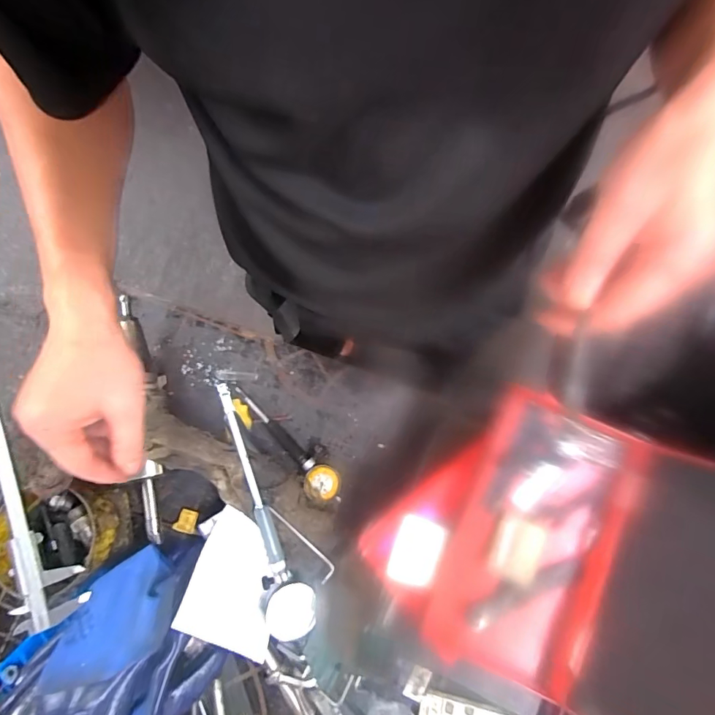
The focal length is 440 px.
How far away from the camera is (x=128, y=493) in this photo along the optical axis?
19.40 inches

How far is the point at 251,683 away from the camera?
1.506 feet

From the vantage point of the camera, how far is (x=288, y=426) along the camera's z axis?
518mm

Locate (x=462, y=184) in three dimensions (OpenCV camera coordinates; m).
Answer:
(0.063, -0.105, 0.267)

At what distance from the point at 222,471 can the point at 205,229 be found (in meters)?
1.036

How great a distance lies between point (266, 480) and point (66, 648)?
22.1cm

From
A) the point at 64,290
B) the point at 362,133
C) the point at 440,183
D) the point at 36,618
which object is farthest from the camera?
the point at 36,618

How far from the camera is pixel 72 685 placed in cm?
38.2

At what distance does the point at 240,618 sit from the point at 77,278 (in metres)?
0.357

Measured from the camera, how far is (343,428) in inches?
20.38

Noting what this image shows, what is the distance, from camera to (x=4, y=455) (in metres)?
0.440

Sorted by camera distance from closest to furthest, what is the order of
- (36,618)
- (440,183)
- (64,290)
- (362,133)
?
(362,133) < (440,183) < (64,290) < (36,618)

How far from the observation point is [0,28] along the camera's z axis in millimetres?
246

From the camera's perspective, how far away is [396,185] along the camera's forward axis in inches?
10.62

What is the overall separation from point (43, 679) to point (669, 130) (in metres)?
0.603

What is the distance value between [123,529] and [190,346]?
8.39 inches

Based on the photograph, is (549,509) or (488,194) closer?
(488,194)

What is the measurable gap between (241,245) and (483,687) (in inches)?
19.67

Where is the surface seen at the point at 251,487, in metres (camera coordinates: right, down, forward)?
(-0.111, 0.136, 0.463)

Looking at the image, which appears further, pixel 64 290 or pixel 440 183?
pixel 64 290

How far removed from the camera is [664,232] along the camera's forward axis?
0.740 ft

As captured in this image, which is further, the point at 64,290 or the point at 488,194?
the point at 64,290

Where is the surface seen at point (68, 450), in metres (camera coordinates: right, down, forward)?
(-0.210, 0.068, 0.320)
